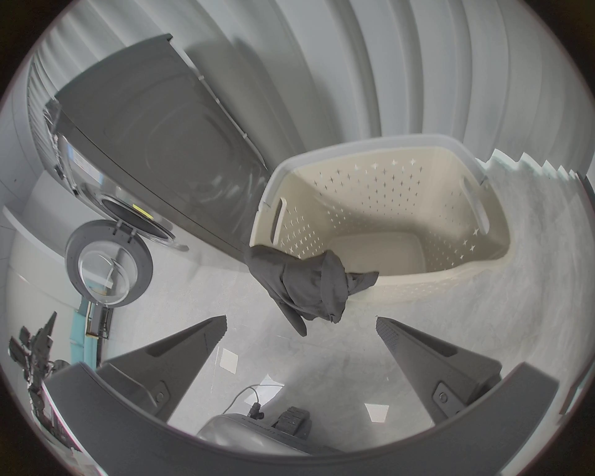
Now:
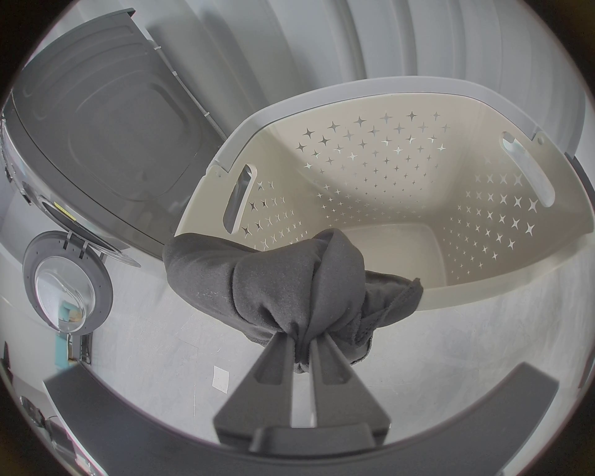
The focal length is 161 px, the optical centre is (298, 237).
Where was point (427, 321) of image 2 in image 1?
[403, 309]
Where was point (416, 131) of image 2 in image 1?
[397, 173]
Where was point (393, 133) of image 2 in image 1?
[380, 174]
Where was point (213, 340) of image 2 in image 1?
[240, 312]
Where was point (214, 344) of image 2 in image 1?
[240, 315]
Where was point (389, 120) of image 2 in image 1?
[377, 166]
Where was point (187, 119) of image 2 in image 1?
[231, 142]
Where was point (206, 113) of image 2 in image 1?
[244, 135]
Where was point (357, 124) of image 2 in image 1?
[354, 170]
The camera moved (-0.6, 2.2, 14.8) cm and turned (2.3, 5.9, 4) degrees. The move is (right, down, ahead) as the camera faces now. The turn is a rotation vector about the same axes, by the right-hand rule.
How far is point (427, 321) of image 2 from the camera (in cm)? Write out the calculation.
In image 1: (403, 309)
Lens distortion: too large to triangulate
Depth ≈ 27.7 cm
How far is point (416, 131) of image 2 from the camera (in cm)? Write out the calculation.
In image 1: (397, 173)
Lens distortion: too large to triangulate
Depth ≈ 18.7 cm
